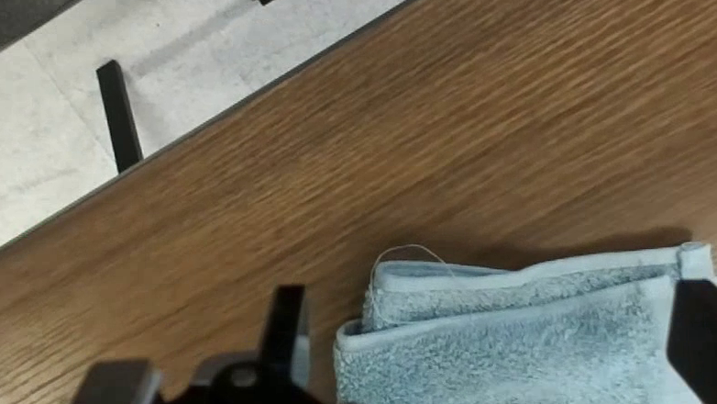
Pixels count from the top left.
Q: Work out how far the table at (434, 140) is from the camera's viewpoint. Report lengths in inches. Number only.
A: 11.1
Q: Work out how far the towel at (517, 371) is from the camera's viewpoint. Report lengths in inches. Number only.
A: 11.7
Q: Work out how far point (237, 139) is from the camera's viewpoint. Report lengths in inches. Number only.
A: 10.9
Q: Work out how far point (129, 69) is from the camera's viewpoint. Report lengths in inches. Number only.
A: 38.3
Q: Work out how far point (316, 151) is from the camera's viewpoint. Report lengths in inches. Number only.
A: 11.0
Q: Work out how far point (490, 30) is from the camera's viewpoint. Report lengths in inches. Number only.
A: 10.6
